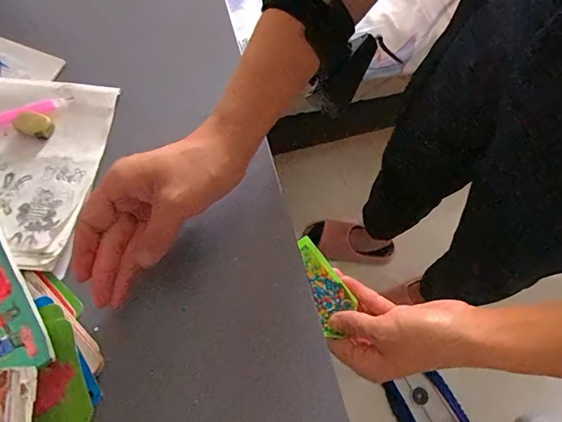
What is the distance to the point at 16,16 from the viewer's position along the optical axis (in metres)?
0.492

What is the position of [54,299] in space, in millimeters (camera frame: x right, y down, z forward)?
(-172, 67, 316)

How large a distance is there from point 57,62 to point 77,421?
0.332 meters

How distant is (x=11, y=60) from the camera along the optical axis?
0.415 meters

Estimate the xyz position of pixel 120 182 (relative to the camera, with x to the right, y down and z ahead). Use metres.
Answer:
(-0.109, -0.019, 0.283)

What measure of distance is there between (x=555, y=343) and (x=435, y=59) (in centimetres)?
43.7

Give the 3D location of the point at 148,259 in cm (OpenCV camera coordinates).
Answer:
(-9.5, 3.5, 29.9)

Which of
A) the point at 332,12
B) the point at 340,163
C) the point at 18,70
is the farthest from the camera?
the point at 340,163

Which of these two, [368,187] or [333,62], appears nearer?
[333,62]

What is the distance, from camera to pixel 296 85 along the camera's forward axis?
0.308m

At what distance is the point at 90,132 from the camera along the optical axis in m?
0.384

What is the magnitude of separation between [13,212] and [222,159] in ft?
0.646

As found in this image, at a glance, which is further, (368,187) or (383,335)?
(368,187)

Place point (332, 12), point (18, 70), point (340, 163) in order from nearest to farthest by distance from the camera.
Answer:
point (332, 12)
point (18, 70)
point (340, 163)

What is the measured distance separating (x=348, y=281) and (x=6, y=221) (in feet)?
0.954

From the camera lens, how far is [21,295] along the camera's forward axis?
0.303 metres

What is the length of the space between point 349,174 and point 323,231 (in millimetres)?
174

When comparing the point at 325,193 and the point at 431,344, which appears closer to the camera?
the point at 431,344

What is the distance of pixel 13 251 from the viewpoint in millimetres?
326

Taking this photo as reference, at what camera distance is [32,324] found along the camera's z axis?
0.291m

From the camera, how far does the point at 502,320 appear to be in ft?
0.921

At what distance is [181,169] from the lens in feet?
0.921

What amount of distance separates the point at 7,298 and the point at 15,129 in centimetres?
16.0
